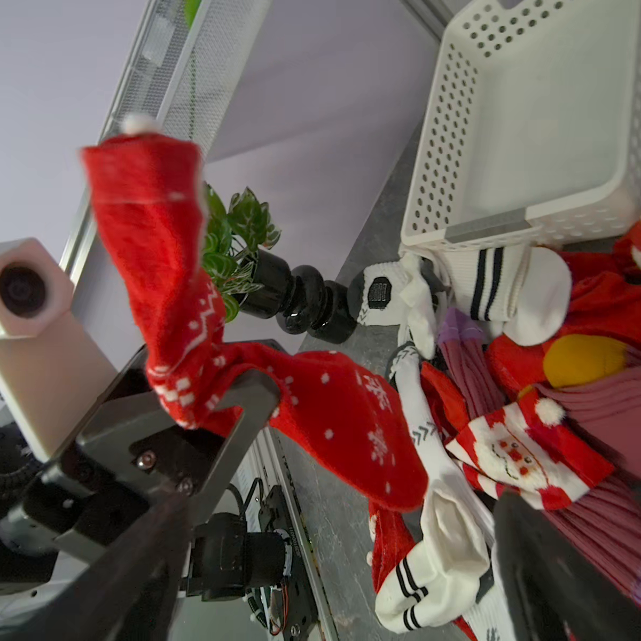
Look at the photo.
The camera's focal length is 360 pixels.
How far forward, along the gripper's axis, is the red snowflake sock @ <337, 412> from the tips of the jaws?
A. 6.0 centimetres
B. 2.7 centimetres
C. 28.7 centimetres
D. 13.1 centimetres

A

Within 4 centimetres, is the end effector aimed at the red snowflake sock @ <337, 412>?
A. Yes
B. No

A

